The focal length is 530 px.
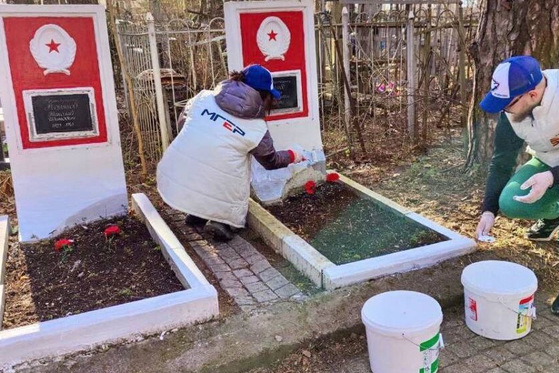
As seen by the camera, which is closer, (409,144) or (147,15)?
(409,144)

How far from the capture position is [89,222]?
4.49m

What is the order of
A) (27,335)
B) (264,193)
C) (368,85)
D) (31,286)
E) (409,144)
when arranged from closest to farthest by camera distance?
(27,335), (31,286), (264,193), (409,144), (368,85)

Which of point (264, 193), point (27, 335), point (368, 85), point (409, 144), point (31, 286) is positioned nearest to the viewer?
point (27, 335)

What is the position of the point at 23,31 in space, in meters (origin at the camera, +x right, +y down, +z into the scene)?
(-1.86, -1.13, 3.98)

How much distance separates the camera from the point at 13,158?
4.19 m

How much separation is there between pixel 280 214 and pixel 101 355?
2092mm

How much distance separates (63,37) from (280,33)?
5.80 feet

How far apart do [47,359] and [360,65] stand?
6688 mm

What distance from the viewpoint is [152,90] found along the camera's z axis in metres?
6.83

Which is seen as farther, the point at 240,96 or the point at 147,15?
the point at 147,15

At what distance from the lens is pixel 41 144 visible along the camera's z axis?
4218 mm

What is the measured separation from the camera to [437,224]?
396cm

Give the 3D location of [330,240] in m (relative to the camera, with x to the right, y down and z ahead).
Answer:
(0.39, 0.41, 4.02)

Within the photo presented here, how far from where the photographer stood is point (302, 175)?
495cm

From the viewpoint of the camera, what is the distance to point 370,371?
275 centimetres

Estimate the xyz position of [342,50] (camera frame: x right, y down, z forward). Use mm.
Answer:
(861, -1840, 7078)

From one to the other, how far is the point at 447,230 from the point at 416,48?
4364mm

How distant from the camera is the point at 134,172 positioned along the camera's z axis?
6384 mm

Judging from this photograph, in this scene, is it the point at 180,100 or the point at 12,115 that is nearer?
the point at 12,115

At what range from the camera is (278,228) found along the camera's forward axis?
4.13 meters

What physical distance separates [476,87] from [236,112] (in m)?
2.34

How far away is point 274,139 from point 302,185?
1.67ft
